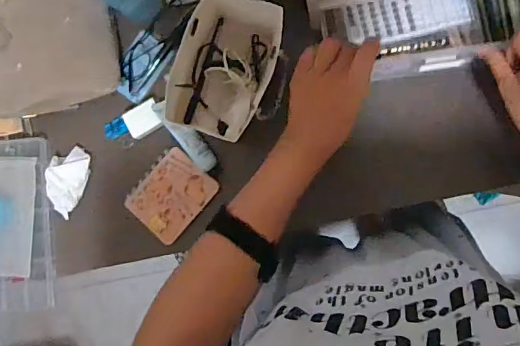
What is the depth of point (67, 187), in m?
0.60
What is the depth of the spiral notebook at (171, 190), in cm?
59.5
